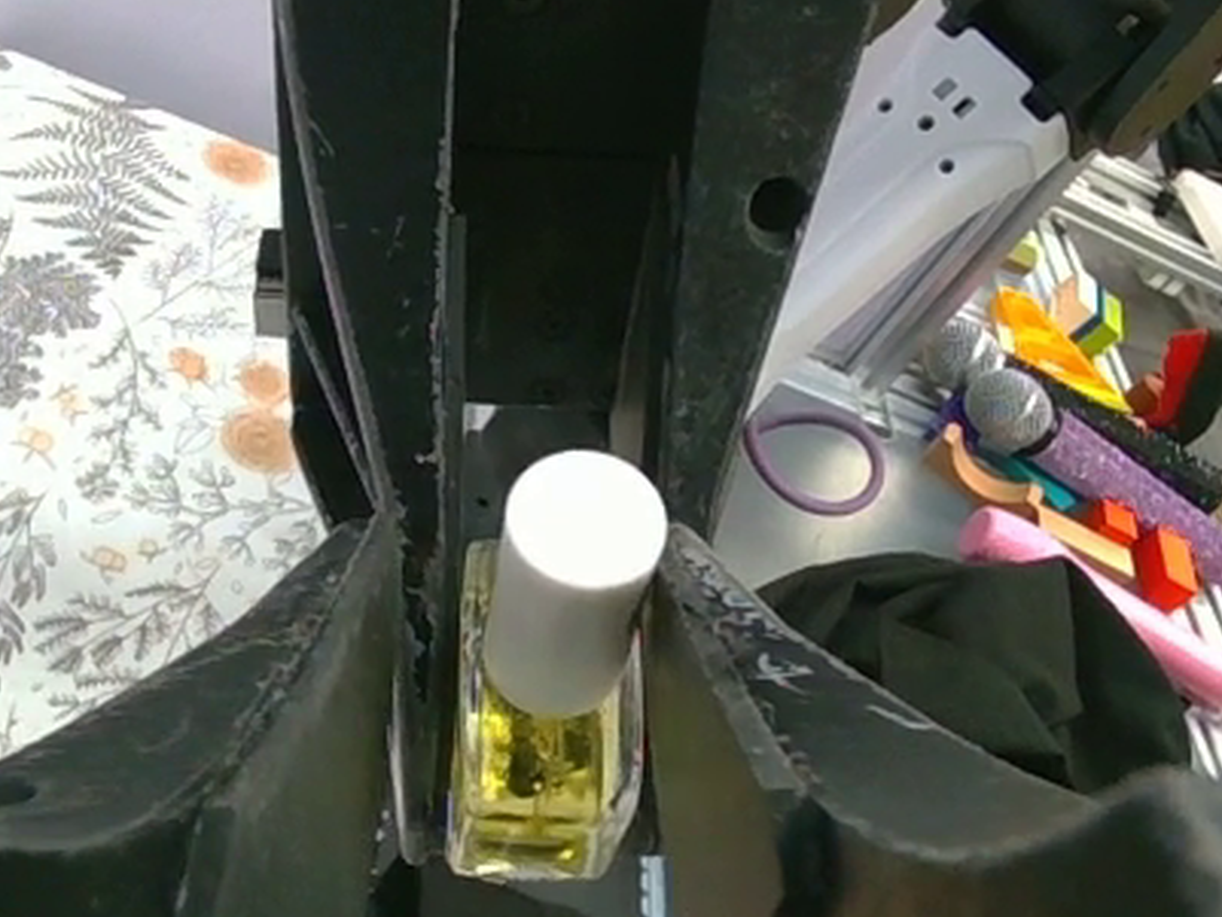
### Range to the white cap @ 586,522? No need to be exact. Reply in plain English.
The white cap @ 586,522 has a depth from the camera of 0.13 m.

